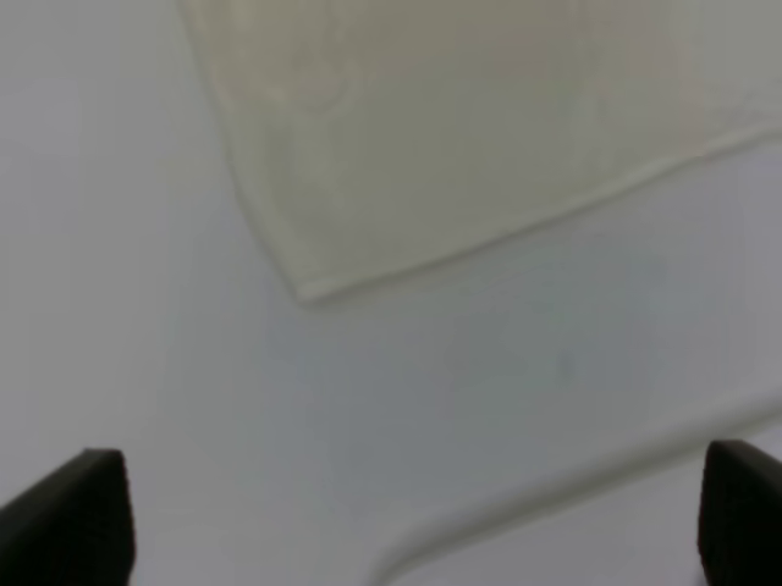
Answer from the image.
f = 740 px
> In the eye-in-hand camera, how far vertically is the cream-white towel seen at [403, 133] from the gripper's approach line (cm)? Just the number. Use signs: + is up.
+2.7
> What is the remaining forward travel for the fingers to reach the cream-white towel seen at [403, 133] (cm)? Just the number.
15.6
